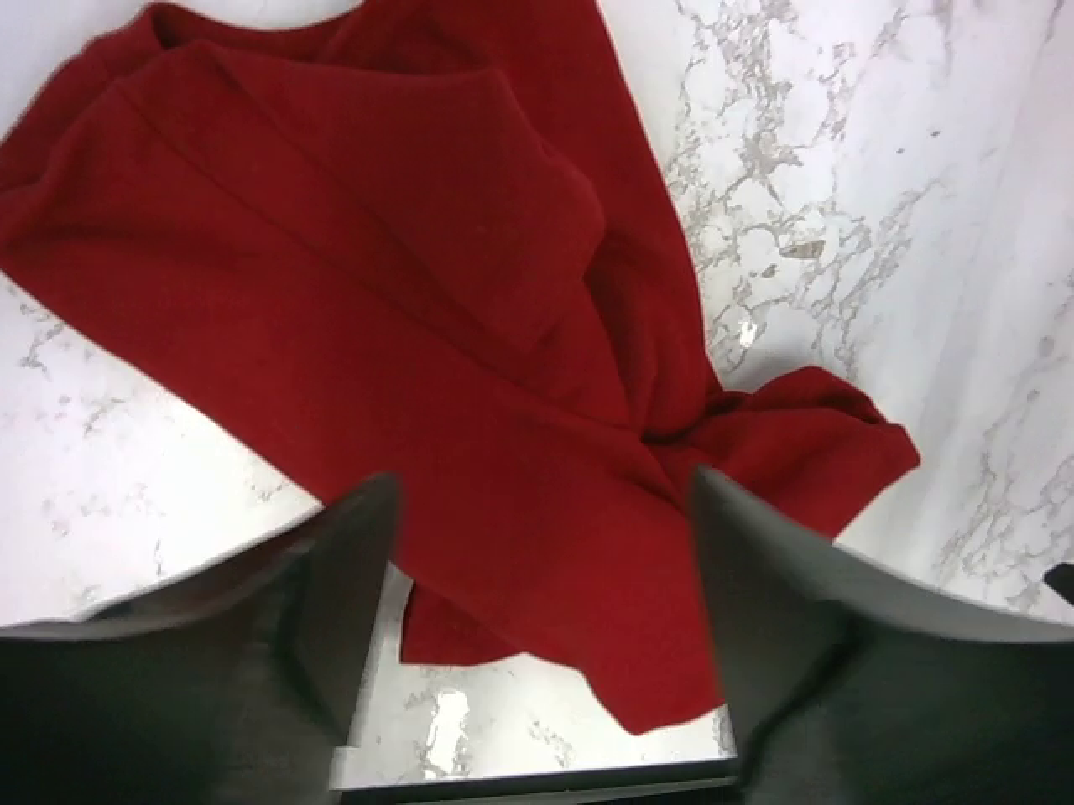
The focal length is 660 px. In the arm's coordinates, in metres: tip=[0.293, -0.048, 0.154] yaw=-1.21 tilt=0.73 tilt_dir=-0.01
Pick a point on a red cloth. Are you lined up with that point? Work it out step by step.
Red cloth: pixel (381, 233)
Going straight down, the gripper lands at: (457, 402)
Error right in the image ≈ -0.024 m
Error up in the image ≈ 0.061 m
Image right, in the arm's axes = (cos(yaw), sin(yaw)) = (cos(-1.21), sin(-1.21)) = (0.353, -0.936)
Image up, in the arm's axes = (-sin(yaw), cos(yaw)) = (0.936, 0.353)
Move = error right * image right + error up * image up = -0.024 * (0.353, -0.936) + 0.061 * (0.936, 0.353) = (0.049, 0.044) m
Goal = tip + move = (0.293, -0.048) + (0.049, 0.044) = (0.342, -0.004) m
Distance to move = sqrt(0.049^2 + 0.044^2) = 0.066 m
Lined up (within 0.02 m)? 0.066 >= 0.02, so no
